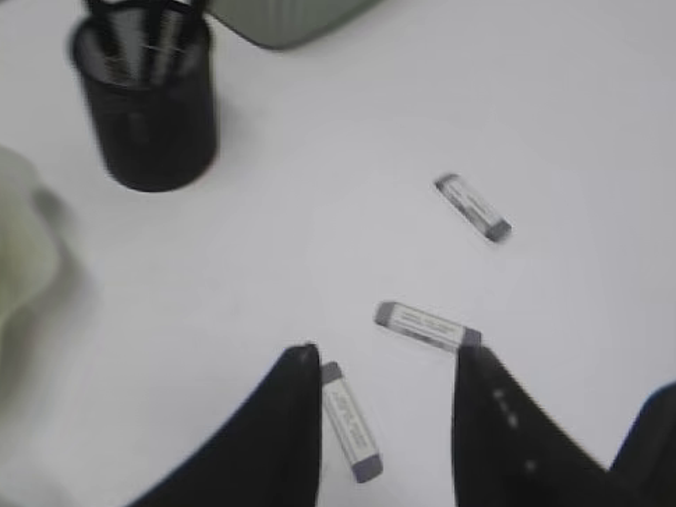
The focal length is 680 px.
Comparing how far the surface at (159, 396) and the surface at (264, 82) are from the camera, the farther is the surface at (264, 82).
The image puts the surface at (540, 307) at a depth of 40.9 centimeters.
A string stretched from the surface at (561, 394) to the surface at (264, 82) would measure 28.9 centimeters.
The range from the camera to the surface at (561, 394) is 38.4 centimeters.
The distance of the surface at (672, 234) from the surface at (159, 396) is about 33.0 centimeters.
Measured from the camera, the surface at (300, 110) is 47.9 centimeters away.
